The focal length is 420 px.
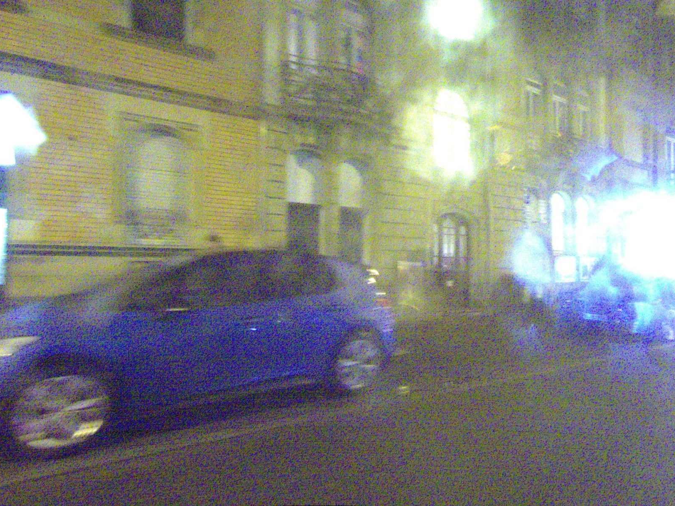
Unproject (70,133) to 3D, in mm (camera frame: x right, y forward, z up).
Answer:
(-4139, 6293, 1779)

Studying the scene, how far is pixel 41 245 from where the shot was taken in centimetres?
602

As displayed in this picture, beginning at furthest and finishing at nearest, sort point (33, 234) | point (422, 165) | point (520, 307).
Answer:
point (520, 307)
point (422, 165)
point (33, 234)

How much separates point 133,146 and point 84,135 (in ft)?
2.54

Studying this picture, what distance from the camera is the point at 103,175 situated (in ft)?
21.5

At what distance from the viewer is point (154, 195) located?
7.17 metres

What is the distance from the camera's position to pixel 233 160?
7.72m

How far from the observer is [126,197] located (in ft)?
22.7

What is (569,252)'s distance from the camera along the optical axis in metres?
13.9

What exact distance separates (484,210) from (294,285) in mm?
8802

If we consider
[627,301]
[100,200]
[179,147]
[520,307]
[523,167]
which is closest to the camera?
[100,200]

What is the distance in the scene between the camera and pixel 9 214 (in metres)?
5.90

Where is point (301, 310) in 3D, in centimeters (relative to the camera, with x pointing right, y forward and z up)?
(-36, 410, -54)

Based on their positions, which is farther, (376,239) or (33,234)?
(376,239)

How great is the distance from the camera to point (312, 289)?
438 centimetres

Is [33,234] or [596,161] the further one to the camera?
[596,161]

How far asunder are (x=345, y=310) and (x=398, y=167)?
6.13 meters

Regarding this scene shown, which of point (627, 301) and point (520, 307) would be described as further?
point (520, 307)

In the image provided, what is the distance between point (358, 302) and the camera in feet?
15.1

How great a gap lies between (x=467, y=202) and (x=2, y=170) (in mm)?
10056

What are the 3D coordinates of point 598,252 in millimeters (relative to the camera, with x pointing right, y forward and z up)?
(7672, 12540, -1)

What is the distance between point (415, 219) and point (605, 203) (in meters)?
8.95

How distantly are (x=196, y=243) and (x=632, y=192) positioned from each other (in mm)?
16286
